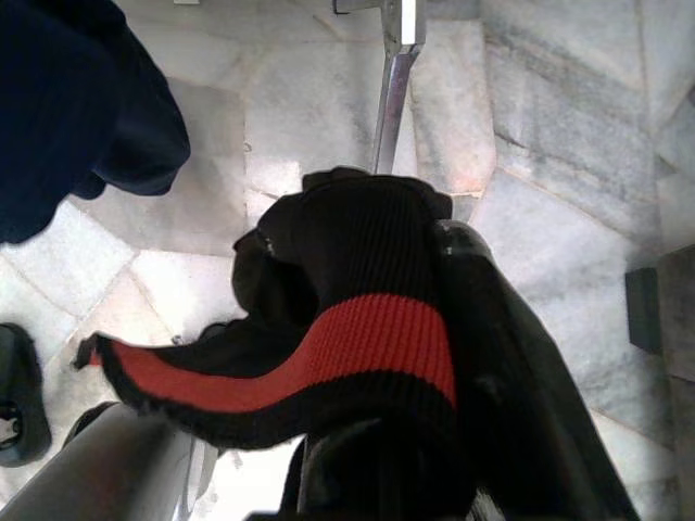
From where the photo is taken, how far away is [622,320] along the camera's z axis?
0.759 meters

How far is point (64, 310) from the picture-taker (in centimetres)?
62.6

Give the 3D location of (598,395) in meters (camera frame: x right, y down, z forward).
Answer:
(0.428, 0.239, 0.746)

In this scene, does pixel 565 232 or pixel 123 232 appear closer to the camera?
pixel 123 232

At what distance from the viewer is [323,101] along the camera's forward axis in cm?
68.4

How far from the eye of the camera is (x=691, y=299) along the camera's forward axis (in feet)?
2.035

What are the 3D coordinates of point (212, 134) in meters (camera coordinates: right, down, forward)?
(-0.206, -0.184, 0.667)

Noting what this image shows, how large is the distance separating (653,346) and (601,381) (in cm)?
10.0

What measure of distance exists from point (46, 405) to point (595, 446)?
74.1 cm

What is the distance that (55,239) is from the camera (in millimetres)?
630

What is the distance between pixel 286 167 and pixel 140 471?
19.67 inches

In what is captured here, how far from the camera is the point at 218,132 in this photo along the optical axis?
668 millimetres

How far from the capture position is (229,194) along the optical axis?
665 mm

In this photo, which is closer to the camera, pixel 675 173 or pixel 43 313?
pixel 43 313

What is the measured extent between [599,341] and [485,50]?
53.0 centimetres

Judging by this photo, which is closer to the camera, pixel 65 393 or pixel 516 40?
pixel 65 393

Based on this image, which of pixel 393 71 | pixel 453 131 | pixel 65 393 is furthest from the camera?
pixel 453 131

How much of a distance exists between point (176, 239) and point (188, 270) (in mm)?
50

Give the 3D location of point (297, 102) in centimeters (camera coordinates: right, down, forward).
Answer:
(-7.9, -23.7, 68.0)

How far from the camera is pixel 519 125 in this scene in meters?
0.740

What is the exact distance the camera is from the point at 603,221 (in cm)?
76.1

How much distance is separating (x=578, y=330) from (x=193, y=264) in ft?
2.093

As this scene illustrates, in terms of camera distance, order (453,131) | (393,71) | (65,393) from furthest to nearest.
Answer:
1. (453,131)
2. (65,393)
3. (393,71)
